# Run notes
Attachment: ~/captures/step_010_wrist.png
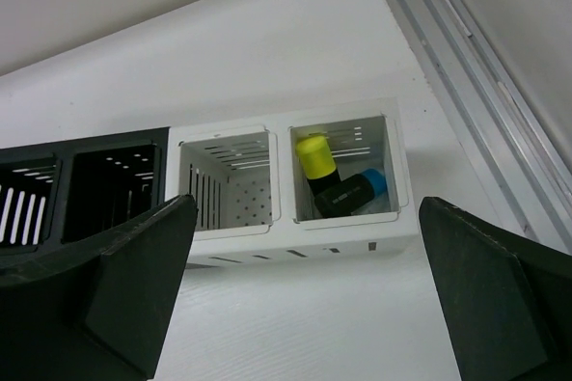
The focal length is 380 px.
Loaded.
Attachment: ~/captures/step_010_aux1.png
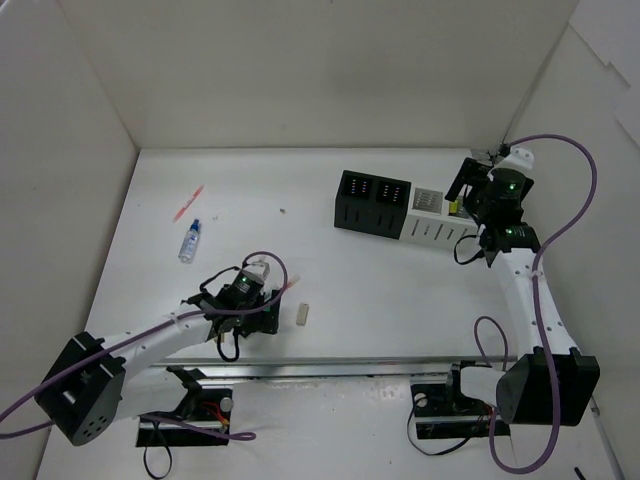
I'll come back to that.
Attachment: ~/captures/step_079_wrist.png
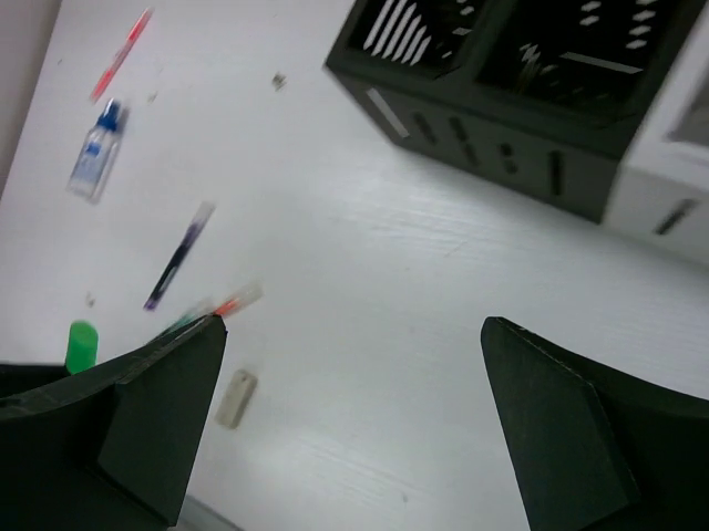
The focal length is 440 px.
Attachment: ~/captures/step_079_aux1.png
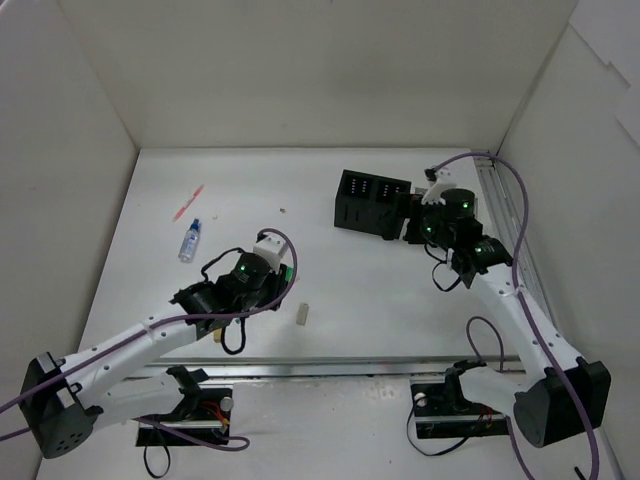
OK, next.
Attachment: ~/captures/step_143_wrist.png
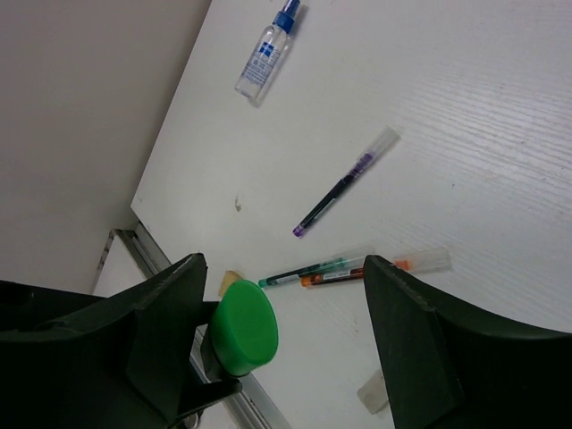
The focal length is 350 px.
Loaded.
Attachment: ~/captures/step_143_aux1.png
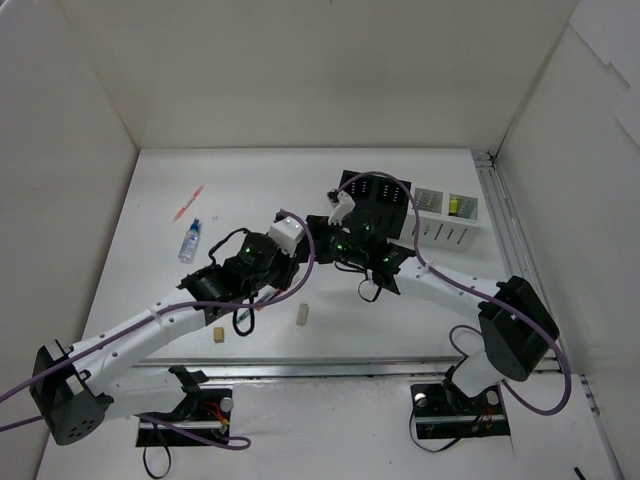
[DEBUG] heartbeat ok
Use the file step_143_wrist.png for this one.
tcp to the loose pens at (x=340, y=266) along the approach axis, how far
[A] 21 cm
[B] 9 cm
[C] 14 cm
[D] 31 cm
B

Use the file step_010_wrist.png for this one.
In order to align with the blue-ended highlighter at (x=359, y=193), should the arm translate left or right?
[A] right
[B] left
A

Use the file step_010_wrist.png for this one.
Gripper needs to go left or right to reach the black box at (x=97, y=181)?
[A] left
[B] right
A

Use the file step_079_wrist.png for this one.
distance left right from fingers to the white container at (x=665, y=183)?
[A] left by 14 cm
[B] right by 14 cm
B

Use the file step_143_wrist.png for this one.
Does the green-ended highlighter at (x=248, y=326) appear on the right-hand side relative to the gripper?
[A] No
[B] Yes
A

